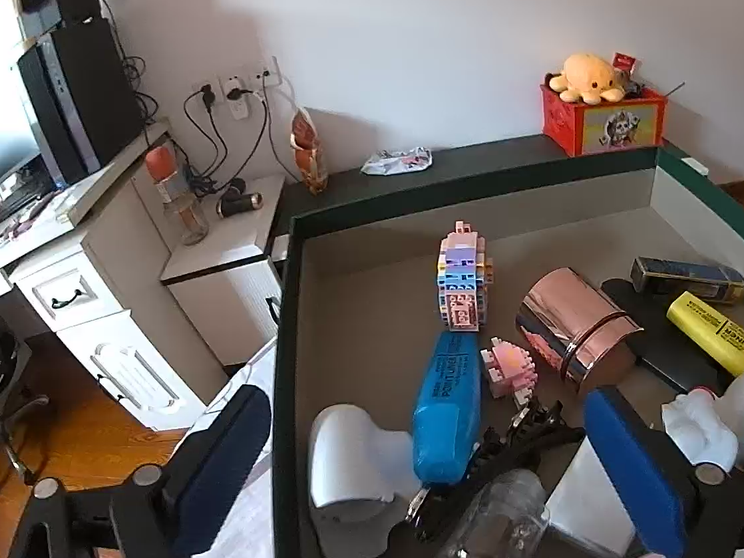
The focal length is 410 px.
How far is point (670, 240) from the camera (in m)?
0.263
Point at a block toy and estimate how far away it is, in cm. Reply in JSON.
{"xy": [464, 282], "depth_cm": 19.5}
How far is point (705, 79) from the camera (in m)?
1.103
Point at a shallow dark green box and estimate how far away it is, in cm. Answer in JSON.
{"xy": [289, 368], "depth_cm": 17.5}
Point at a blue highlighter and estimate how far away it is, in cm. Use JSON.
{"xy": [444, 408], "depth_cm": 14.8}
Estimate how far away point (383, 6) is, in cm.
89.1
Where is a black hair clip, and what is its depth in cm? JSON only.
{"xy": [524, 441], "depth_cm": 15.4}
